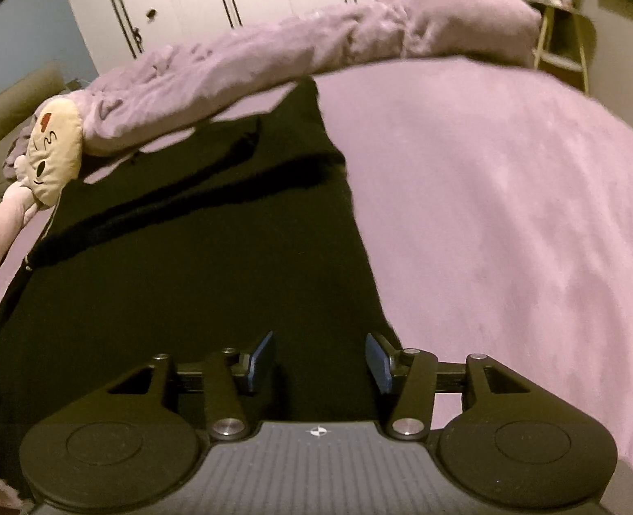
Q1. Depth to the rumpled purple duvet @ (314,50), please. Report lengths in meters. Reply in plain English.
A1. Seen from the camera, the rumpled purple duvet @ (314,50) lies at a depth of 0.536 meters.

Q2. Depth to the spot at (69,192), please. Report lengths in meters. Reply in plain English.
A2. Seen from the camera, the spot at (69,192) lies at a depth of 0.427 meters.

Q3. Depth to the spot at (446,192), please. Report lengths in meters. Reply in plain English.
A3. Seen from the camera, the spot at (446,192) lies at a depth of 0.242 meters.

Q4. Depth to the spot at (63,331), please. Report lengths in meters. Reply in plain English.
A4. Seen from the camera, the spot at (63,331) lies at a depth of 0.229 meters.

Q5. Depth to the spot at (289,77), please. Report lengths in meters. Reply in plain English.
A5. Seen from the camera, the spot at (289,77) lies at a depth of 0.569 meters.

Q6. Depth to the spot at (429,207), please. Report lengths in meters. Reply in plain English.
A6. Seen from the camera, the spot at (429,207) lies at a depth of 0.235 meters.

